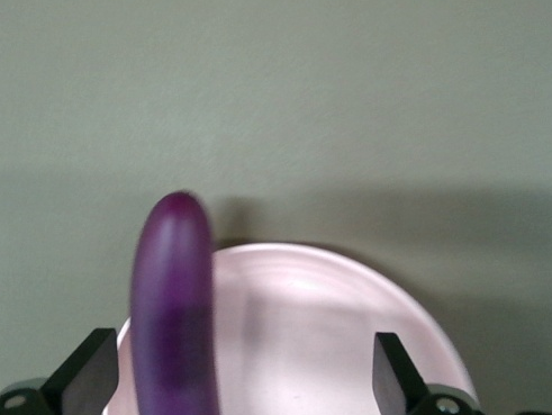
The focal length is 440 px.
Along the viewing direction, how far away is the eggplant at x=177, y=323?
Approximately 191mm
Is distance camera to the point at x=211, y=23 smaller than 100mm?
No
Can you measure the pink plate at x=304, y=334 to the eggplant at x=177, y=323?
Approximately 82mm
